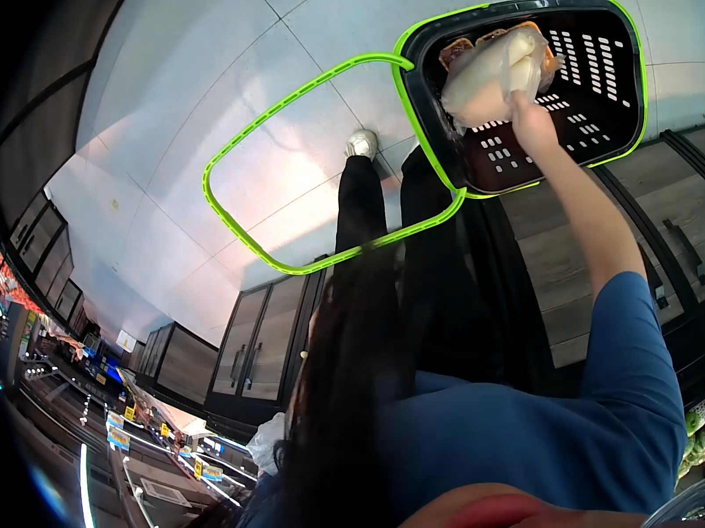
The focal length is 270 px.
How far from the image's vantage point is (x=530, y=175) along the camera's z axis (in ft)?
1.45

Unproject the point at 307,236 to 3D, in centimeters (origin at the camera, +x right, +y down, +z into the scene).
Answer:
(-20.9, -12.3, 122.6)

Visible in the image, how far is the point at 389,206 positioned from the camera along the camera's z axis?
35.23 inches

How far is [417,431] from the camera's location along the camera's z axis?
6.91 inches

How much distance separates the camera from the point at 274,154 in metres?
0.95

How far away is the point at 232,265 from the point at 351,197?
111.4cm

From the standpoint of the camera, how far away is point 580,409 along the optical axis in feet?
0.41

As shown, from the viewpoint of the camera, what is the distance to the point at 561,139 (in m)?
0.44

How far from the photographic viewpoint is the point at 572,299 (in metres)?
0.50

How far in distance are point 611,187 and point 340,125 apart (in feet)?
3.15

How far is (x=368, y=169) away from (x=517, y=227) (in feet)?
1.77

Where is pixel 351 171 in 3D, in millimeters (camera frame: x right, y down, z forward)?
(-9, -315, 888)

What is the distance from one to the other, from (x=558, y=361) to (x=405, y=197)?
616 mm

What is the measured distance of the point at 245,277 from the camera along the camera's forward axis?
5.556ft

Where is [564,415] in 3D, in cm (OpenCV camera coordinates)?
(15.0, 11.6, 12.9)

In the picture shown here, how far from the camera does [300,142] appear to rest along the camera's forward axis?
898 mm
